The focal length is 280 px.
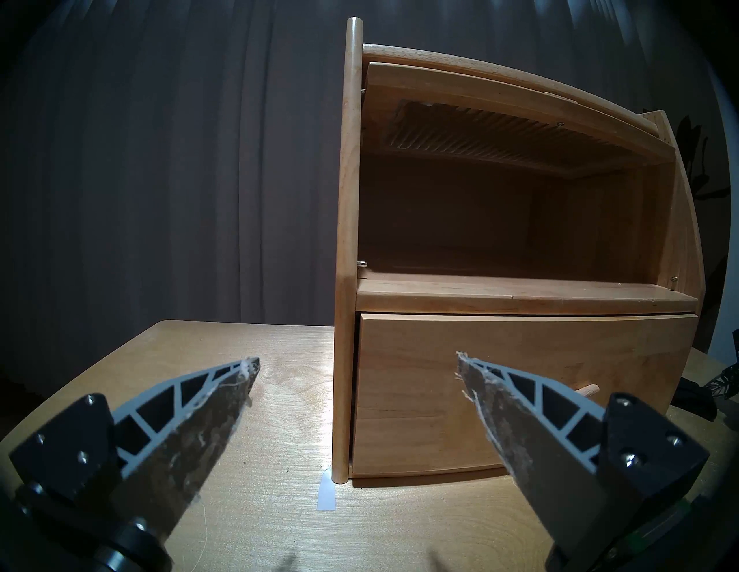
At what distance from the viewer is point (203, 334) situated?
499 millimetres

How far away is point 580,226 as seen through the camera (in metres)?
0.424

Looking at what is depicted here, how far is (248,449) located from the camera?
25.4cm

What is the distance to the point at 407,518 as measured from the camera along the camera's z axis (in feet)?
0.636

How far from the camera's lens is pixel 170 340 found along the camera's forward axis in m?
0.461

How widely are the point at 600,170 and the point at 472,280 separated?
1.069ft

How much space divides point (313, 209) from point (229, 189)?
29.4cm

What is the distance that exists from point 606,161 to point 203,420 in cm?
48.6

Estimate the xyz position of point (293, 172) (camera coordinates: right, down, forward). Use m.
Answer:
(-0.246, -0.384, 0.937)

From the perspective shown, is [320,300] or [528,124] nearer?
[528,124]

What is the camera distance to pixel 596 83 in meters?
0.957

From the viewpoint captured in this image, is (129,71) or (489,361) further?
(129,71)

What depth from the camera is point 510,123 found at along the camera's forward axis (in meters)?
0.255

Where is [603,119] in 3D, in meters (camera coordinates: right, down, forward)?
(0.233, -0.162, 0.223)

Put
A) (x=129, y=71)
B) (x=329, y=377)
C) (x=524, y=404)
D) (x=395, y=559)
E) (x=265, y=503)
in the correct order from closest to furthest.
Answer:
(x=524, y=404), (x=395, y=559), (x=265, y=503), (x=329, y=377), (x=129, y=71)

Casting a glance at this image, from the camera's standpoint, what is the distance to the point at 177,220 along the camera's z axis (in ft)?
2.988

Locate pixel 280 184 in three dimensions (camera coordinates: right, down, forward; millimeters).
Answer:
(-290, -342, 938)

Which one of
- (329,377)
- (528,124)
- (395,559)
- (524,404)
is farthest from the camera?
(329,377)

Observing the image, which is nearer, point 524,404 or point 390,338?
point 524,404

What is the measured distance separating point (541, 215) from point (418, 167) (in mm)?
264

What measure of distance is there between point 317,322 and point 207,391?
98.4 centimetres

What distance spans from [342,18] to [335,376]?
1237 mm

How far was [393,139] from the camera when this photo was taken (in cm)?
33.7
